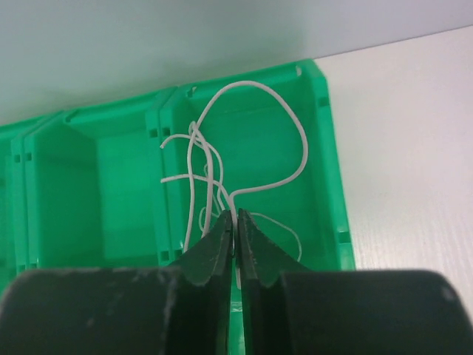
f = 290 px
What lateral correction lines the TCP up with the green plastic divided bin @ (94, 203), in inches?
5.6 in left.
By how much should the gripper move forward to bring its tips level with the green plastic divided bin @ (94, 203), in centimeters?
8.5 cm or so.
